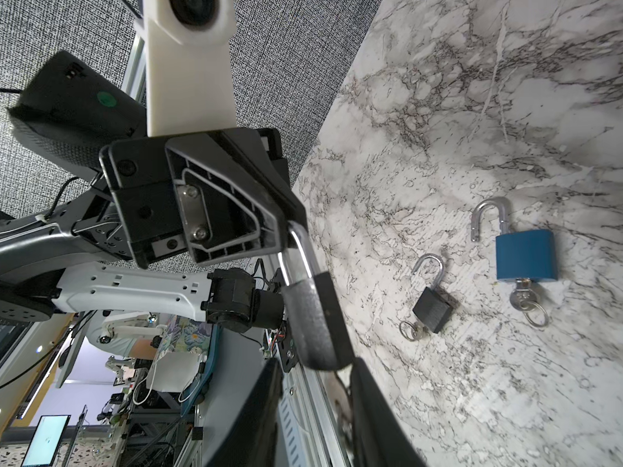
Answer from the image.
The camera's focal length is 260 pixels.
Question: Someone named the side of the open blue padlock at column 526, row 255 that the small black padlock at column 432, row 308 is on and got it right. Which side did they name, left or right?
Answer: left

Question: In the camera view, is neither 'the gripper is left of the open blue padlock at column 526, row 255' nor 'the open blue padlock at column 526, row 255 is right of the gripper' false?
Answer: yes

Question: Is this statement true or false: the small black padlock at column 432, row 308 is not to the left of the held padlock at column 309, row 322?
Answer: true

